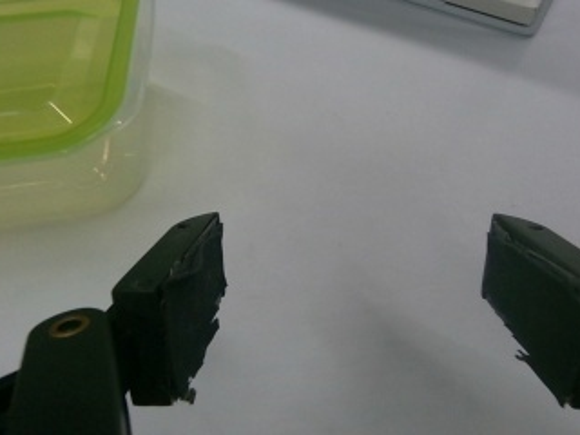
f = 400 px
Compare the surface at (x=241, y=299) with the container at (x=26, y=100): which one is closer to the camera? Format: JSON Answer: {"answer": "surface at (x=241, y=299)"}
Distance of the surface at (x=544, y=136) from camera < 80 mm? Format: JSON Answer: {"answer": false}
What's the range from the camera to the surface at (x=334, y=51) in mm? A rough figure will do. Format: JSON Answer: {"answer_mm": 221}
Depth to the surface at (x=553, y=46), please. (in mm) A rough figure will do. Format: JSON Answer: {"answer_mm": 211}
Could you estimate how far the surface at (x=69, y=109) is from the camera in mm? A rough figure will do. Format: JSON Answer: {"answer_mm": 207}
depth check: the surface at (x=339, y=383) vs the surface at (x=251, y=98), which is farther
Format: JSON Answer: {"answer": "surface at (x=251, y=98)"}
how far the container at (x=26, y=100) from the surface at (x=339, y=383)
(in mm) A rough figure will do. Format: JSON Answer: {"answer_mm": 208}
